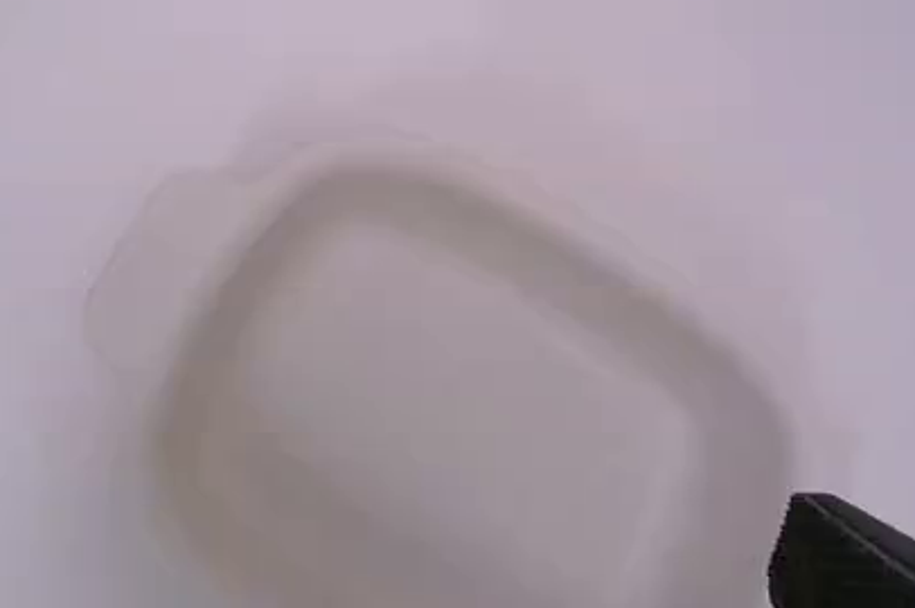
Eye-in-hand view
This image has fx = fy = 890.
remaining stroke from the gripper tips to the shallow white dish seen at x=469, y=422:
6.3 inches
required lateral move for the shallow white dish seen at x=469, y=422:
right
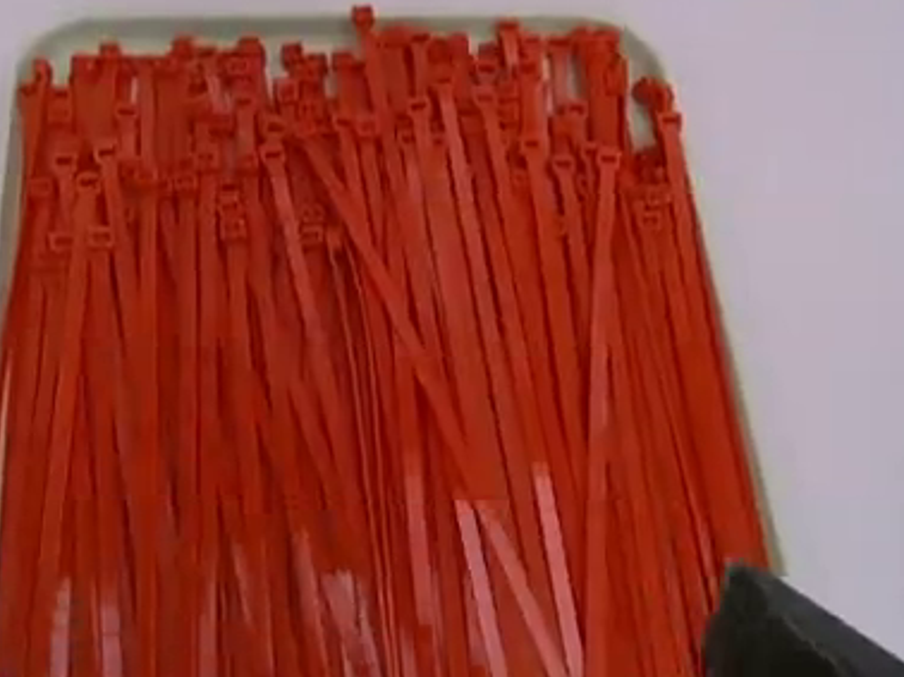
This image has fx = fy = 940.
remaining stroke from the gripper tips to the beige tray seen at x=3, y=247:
9.3 inches
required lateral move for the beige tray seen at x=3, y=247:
left
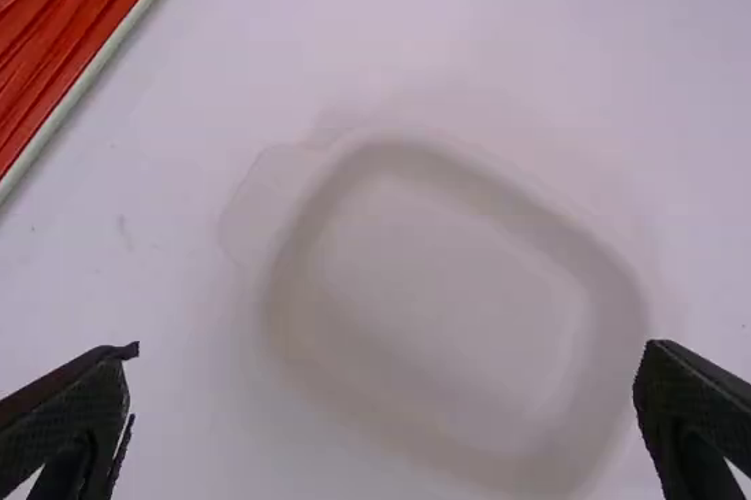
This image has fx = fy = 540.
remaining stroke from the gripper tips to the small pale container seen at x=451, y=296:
6.3 inches
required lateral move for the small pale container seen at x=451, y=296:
right
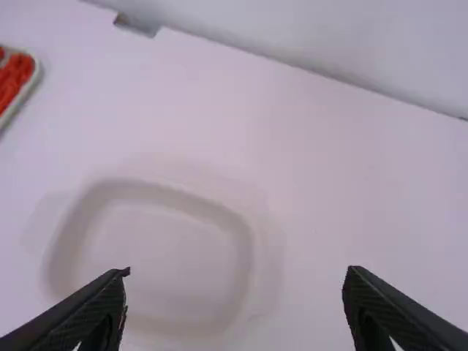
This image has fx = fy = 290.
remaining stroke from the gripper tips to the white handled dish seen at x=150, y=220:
7.7 inches
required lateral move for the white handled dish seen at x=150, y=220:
left
